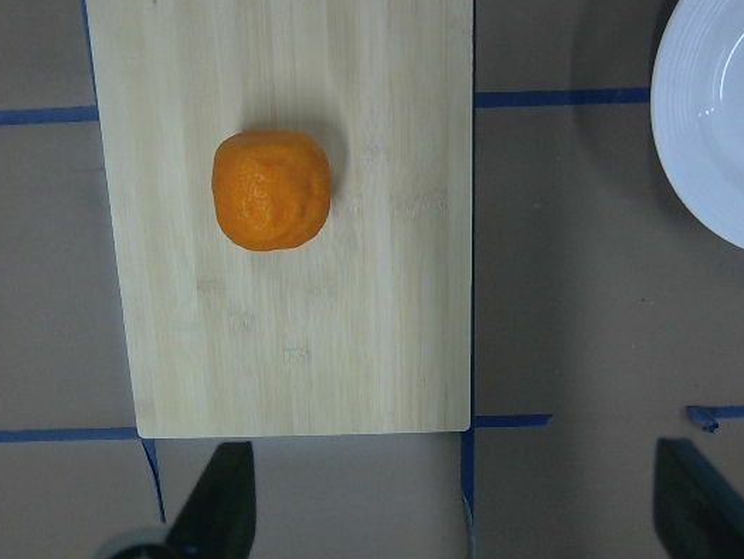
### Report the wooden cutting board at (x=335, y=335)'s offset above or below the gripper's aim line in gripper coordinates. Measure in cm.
Down 5.8 centimetres

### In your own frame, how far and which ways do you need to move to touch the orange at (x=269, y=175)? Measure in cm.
Left 8.6 centimetres, up 5.9 centimetres, forward 21.7 centimetres

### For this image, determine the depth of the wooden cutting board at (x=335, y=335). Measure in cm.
46.5 centimetres

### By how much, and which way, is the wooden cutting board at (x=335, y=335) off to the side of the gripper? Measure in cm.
Left 5.9 centimetres

